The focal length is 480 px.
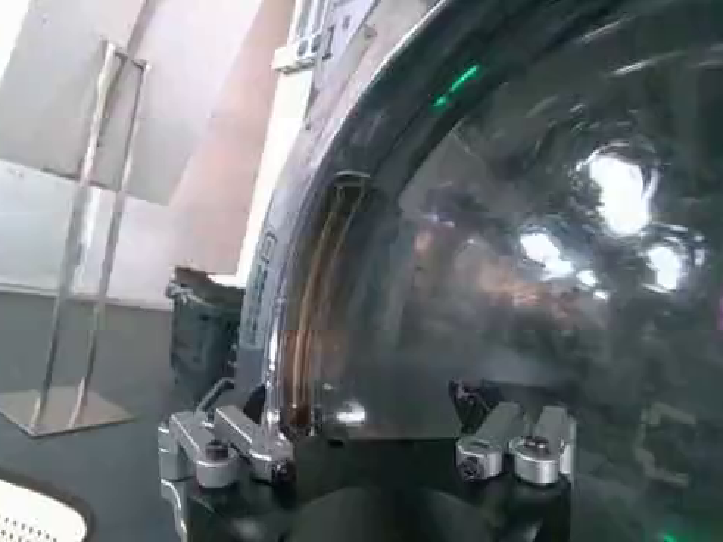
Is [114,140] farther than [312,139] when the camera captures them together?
Yes

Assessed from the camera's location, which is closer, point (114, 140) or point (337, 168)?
point (337, 168)

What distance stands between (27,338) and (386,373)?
7.020 feet

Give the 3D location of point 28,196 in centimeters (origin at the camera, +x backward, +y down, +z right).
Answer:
(-280.7, -45.2, -202.8)

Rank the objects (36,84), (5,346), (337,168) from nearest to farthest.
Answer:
(337,168) → (36,84) → (5,346)

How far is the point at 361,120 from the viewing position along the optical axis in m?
0.310

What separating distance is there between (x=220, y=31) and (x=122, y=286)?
6.511 ft

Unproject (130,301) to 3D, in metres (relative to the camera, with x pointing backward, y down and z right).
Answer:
(-3.070, 0.199, -1.520)

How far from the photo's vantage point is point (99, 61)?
133.4 cm

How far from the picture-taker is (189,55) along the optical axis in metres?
1.575

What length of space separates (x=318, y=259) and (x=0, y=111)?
4.154 feet

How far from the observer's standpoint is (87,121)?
1367mm

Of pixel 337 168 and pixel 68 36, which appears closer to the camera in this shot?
pixel 337 168

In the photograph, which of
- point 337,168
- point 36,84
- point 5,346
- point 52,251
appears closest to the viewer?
point 337,168

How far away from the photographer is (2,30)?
2.512m

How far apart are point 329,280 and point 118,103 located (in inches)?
54.97

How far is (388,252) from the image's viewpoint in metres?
0.366

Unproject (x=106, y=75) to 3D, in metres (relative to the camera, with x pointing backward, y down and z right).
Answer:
(-1.361, -0.568, -0.743)

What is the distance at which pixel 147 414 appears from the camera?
56.91 inches

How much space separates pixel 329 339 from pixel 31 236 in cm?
322.9

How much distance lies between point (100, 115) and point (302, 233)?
1.355 meters

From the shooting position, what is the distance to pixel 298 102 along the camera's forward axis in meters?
1.942

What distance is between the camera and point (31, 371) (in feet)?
5.163
